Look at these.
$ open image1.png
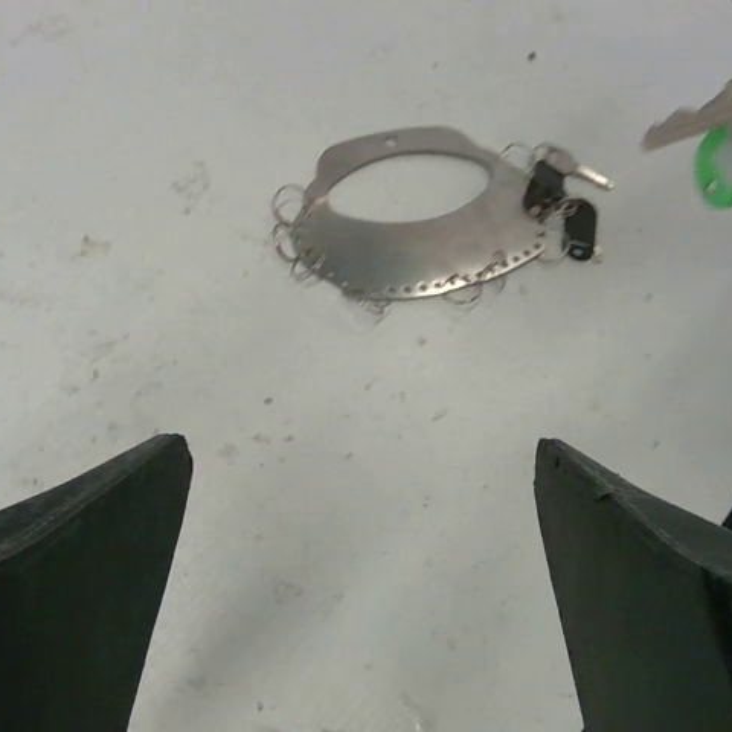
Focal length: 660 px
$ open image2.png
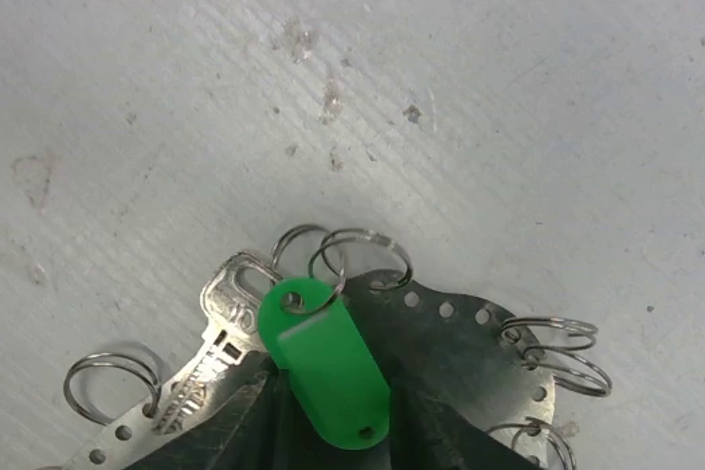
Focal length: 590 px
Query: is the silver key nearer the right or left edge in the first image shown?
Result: right
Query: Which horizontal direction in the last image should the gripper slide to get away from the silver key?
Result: right
